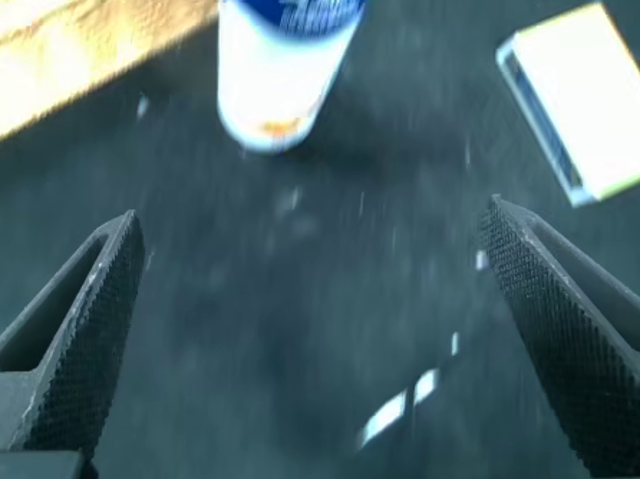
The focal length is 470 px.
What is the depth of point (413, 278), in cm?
23.9
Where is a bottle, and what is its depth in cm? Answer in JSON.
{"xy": [284, 52], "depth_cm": 15.2}
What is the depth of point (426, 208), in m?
0.247
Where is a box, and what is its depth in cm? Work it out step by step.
Position in the image: (591, 102)
Edge pixels: (544, 20), (632, 186)
Span in the image = sqrt((632 - 544)^2 + (186 - 20)^2) = 188 px
Physical span ≈ 10.3 cm
Distance = focal length * physical span / span in the image = 470 * 10.3 / 188 = 25.8 cm
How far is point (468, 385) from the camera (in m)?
0.232
